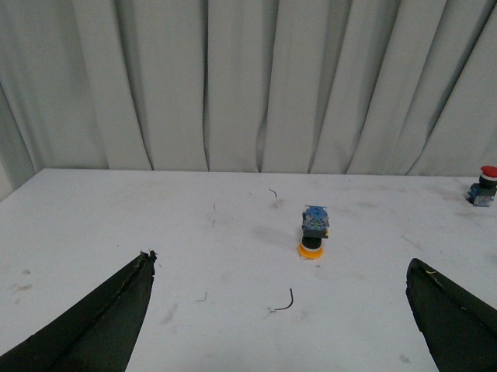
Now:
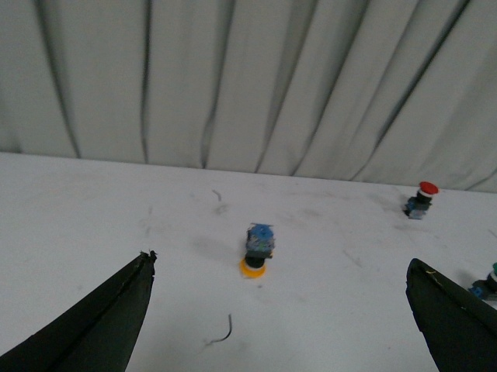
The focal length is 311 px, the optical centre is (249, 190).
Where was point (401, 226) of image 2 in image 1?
[466, 213]
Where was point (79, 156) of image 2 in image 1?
[153, 168]
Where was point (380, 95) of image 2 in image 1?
[425, 83]
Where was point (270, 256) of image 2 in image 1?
[326, 236]
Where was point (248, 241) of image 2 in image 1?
[303, 221]
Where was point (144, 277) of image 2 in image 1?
on the gripper
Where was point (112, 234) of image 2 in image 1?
[183, 226]
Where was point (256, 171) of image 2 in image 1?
[309, 171]
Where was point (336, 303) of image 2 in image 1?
[397, 281]
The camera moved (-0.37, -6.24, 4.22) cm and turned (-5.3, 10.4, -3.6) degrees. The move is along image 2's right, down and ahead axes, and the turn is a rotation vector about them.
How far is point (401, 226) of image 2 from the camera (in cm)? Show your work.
Match in image 1: (466, 213)
Lens distortion: small
Without the rotation = (466, 213) rotated by (5.3, -10.4, 3.6) degrees = (389, 194)
Parallax in y = 194 − 226 = -32 px
Pixels from centre = 194 − 190 = 4 px
Depth = (focal length × move down − pixels from centre × move ahead) / parallax = (311 × (-6.24) − 4 × 4.22) / (-32) = (-1940.64 − 16.88) / (-32) = -1957.52 / (-32) = 61.2 cm
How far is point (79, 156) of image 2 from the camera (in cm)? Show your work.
Match in image 1: (153, 168)
Lens distortion: small
Without the rotation = (153, 168) rotated by (5.3, -10.4, 3.6) degrees = (88, 127)
Parallax in y = 127 − 156 = -29 px
Pixels from centre = 127 − 190 = -63 px
Depth = (focal length × move down − pixels from centre × move ahead) / parallax = (311 × (-6.24) − (-63) × 4.22) / (-29) = (-1940.64 − (-265.86)) / (-29) = -1674.78 / (-29) = 57.8 cm
